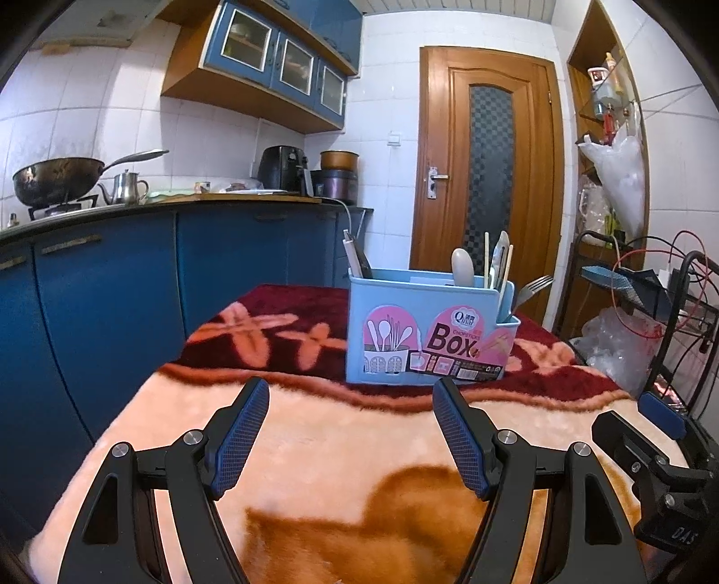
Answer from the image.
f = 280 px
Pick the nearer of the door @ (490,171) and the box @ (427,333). the box
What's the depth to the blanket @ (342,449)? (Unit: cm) 18 cm
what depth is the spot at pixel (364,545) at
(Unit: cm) 11 cm
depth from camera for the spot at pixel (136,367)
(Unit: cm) 52 cm
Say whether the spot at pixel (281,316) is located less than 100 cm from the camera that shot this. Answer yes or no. yes
